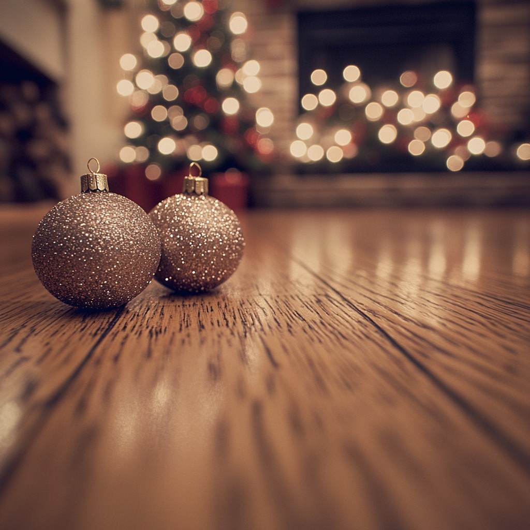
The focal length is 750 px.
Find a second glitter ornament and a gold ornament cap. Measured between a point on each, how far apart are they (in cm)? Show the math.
Second glitter ornament: pixel (196, 237), depth ≈ 38.1 cm
Gold ornament cap: pixel (93, 179), depth ≈ 35.9 cm
Offset across the image ≈ 5.5 cm
Depth offset = 38.1 - 35.9 = 2.2 cm
Total distance = √(offset across the image² + depth offset²) = √(5.5² + 2.2²) = 5.9 cm
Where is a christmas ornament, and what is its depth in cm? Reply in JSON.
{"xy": [96, 247], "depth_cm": 33.8}
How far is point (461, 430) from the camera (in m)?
0.232
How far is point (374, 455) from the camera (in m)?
0.223
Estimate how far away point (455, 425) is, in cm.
23.4
